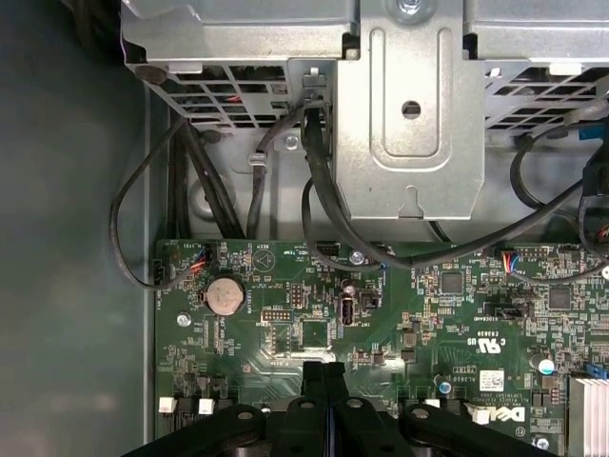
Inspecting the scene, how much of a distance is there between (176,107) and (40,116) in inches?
2.48

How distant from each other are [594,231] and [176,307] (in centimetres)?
23.0

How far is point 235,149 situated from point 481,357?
18.1 centimetres

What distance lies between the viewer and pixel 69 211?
13.9 centimetres

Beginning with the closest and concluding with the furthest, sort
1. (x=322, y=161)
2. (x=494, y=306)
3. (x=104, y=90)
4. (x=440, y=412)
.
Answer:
(x=440, y=412)
(x=322, y=161)
(x=104, y=90)
(x=494, y=306)

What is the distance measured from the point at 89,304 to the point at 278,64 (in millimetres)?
119

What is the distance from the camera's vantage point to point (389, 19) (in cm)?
12.3

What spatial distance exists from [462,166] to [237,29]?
0.287 ft

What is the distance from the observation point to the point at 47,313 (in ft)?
0.41

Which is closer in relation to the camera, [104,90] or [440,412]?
[440,412]

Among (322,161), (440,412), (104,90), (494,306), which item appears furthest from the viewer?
(494,306)

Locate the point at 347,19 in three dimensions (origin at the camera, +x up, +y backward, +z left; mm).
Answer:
(71, -124, -15)

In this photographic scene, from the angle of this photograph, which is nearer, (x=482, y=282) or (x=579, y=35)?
(x=579, y=35)

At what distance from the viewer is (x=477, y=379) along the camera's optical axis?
0.20 metres

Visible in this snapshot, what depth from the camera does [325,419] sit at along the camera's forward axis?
0.341 feet

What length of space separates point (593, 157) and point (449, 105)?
0.267 ft

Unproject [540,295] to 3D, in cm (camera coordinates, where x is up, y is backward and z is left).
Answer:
(-3.4, -20.2, -12.9)

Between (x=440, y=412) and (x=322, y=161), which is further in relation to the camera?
(x=322, y=161)

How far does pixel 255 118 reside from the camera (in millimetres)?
193

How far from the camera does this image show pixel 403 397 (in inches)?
8.01

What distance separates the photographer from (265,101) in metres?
0.17

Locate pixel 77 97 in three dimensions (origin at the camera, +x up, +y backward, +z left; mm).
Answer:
(51, -142, 85)

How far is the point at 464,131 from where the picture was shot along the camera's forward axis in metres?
0.12
